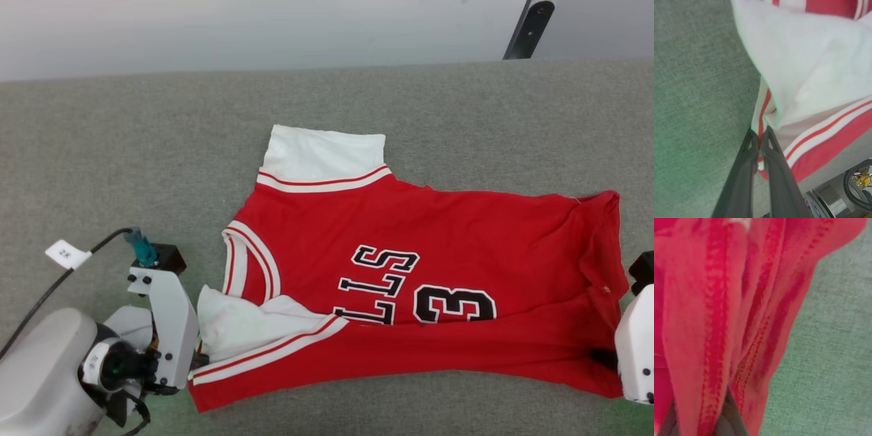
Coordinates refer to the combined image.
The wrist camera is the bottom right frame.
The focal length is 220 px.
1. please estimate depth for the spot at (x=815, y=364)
~0.105 metres
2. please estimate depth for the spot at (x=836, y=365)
~0.107 metres
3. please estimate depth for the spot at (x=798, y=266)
~0.086 metres
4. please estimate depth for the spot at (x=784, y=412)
~0.112 metres
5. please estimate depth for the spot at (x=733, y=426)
~0.064 metres
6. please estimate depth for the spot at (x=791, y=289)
~0.089 metres
